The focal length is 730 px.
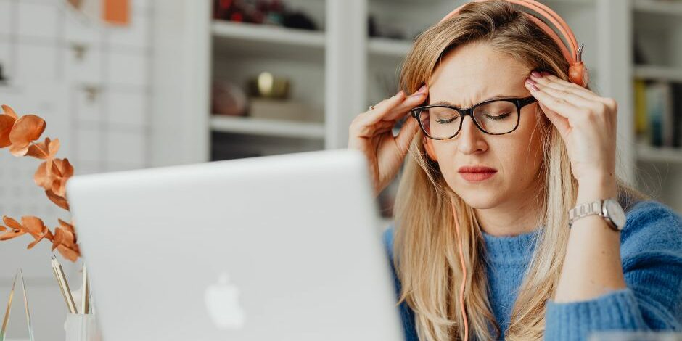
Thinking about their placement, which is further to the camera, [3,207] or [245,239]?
[3,207]

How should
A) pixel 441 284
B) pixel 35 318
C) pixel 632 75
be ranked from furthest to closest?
pixel 632 75 → pixel 441 284 → pixel 35 318

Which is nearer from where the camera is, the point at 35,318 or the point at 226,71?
the point at 35,318

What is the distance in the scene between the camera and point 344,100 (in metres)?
2.75

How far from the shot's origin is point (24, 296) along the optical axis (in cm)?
102

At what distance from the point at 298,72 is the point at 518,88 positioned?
1784 millimetres

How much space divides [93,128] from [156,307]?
2042 millimetres

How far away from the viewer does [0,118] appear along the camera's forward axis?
3.45 feet

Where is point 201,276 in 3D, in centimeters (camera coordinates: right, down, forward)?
(-14, 11, 74)

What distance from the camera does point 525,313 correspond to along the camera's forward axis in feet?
4.16

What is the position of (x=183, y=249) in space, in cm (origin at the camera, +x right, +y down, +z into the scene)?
(-16, 8, 74)

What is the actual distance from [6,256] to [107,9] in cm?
129

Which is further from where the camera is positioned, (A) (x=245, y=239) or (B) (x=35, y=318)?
(B) (x=35, y=318)

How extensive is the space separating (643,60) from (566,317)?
255 centimetres

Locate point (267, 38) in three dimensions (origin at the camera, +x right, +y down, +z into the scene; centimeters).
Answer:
(-28, -50, 273)

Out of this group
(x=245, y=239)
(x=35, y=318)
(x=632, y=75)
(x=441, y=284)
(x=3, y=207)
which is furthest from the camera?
(x=632, y=75)

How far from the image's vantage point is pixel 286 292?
2.33 feet

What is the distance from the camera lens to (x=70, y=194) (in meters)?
0.79

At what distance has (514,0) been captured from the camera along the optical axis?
1.38 meters

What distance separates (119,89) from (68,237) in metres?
1.73

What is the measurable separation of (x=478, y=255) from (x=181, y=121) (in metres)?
1.60

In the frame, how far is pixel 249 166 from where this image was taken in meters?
0.69

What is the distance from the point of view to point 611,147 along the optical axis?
1.14 m
